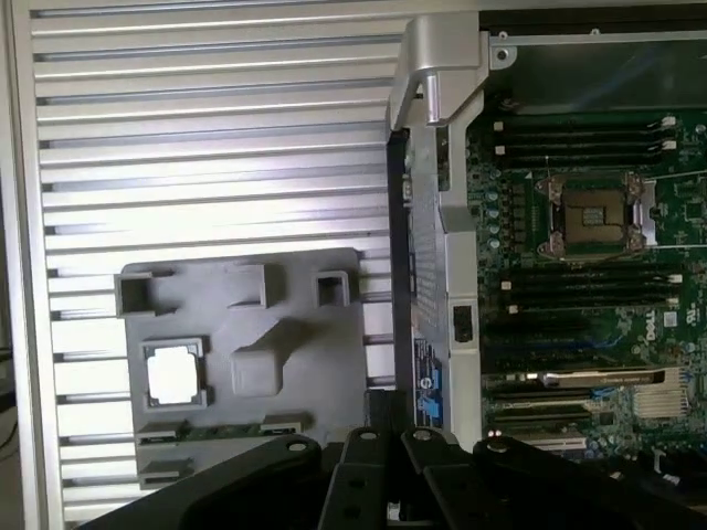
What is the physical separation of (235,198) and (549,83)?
0.897 ft

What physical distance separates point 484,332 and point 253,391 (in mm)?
219

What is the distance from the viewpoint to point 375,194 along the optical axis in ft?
1.310

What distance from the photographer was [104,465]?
0.403m

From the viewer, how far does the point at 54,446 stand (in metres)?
0.402

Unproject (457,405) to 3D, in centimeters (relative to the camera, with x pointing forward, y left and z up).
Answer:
(23.3, -5.7, -7.3)

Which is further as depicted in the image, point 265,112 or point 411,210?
point 265,112

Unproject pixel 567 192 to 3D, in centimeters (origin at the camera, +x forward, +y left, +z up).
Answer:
(38.2, -18.9, 6.8)

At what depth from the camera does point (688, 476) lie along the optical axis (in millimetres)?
353

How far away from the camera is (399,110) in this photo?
0.301m

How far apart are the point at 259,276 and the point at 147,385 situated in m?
0.142

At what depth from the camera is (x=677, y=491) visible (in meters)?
0.352

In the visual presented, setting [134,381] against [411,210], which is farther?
[134,381]

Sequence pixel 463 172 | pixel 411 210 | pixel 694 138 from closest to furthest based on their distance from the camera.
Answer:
1. pixel 463 172
2. pixel 411 210
3. pixel 694 138

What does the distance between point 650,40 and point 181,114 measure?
14.16 inches

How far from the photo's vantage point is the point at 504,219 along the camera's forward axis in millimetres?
384

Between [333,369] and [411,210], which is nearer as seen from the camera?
[411,210]

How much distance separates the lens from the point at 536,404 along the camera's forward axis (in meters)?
0.385

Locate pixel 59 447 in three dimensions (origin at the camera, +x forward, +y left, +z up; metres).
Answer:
(0.404, 0.276, -0.167)

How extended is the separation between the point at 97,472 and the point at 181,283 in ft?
0.645

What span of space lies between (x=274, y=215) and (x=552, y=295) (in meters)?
0.259

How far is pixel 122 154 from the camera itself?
398 millimetres

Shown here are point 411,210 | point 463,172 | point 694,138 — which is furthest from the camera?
point 694,138
